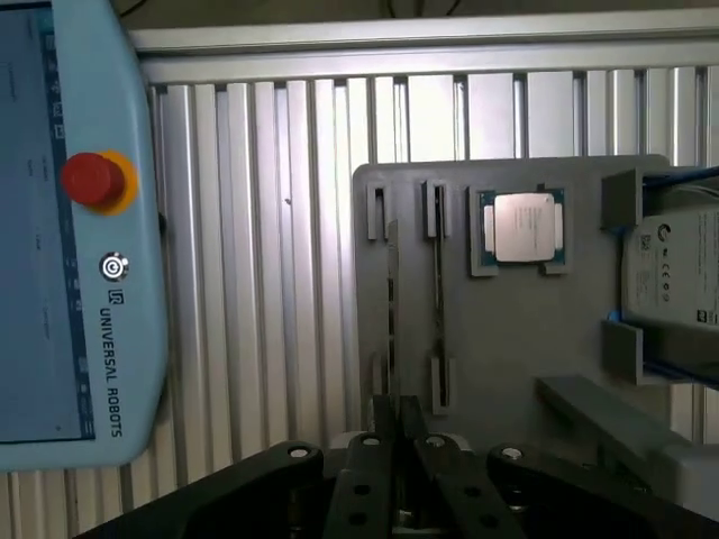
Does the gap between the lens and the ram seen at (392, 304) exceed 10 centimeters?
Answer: yes
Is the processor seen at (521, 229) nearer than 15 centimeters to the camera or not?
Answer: no
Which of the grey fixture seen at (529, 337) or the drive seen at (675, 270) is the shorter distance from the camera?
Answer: the drive
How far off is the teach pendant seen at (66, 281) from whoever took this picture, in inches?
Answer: 10.4 inches
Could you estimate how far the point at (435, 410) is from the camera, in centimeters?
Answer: 27.4 centimeters
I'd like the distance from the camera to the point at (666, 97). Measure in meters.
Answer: 0.292 meters
